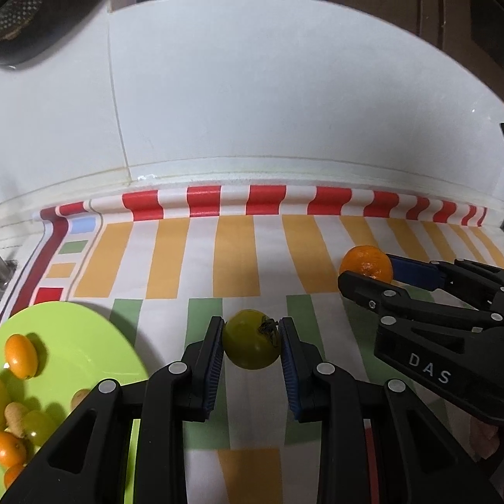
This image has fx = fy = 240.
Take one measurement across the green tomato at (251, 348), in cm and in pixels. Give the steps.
Real size ≈ 2.8 cm
Opposite edges: (247, 309), (254, 370)
Size in pixels = √((254 − 247)² + (370 − 309)²) = 61 px
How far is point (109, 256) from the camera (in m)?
0.22
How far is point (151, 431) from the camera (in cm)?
4.5
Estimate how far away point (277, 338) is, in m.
0.10
